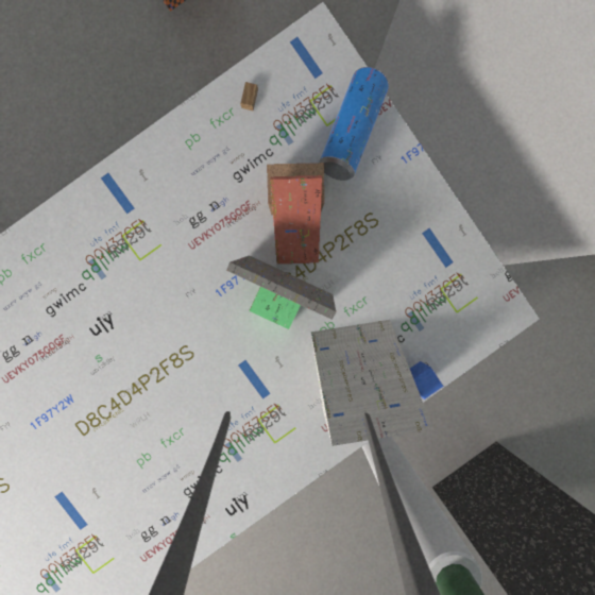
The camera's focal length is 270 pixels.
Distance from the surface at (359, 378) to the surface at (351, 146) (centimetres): 30.9
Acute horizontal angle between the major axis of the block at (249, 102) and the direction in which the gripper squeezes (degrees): 77
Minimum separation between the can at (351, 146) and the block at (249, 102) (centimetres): 12.1
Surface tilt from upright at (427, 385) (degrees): 90
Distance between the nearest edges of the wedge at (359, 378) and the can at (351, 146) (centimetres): 21.3
